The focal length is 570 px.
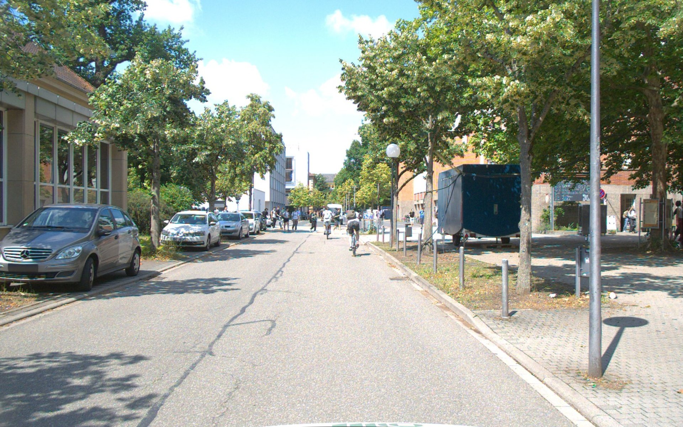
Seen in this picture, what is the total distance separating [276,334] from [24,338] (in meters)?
3.04

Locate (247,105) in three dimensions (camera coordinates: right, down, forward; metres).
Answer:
(-7.07, -7.14, 40.95)

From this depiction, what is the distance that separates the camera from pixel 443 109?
16727mm

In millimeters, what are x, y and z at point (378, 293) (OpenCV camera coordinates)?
(595, 1510, 10969)

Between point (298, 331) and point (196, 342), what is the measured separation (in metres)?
1.31

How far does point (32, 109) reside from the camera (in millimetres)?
16289

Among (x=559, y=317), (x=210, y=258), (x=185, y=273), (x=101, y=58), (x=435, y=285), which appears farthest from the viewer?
(x=210, y=258)

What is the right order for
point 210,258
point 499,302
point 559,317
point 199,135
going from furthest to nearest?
point 199,135 > point 210,258 > point 499,302 > point 559,317

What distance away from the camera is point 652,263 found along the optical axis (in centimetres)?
1425

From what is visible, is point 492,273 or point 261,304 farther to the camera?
point 492,273

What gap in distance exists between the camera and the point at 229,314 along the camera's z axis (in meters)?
8.44

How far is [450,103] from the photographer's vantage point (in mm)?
17553

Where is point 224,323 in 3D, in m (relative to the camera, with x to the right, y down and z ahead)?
(-1.70, 1.50, 7.94)

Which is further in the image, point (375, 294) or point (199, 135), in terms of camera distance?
point (199, 135)

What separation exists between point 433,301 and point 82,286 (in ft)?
21.3

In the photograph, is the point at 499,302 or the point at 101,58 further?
the point at 101,58

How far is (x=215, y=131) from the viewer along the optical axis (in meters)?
25.7

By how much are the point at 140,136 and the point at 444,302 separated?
36.2ft

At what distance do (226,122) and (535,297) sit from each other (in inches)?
796

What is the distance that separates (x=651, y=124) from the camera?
720 inches

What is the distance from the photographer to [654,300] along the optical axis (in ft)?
28.8

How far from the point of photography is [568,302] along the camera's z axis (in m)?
8.70

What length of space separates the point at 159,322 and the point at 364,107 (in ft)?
42.1
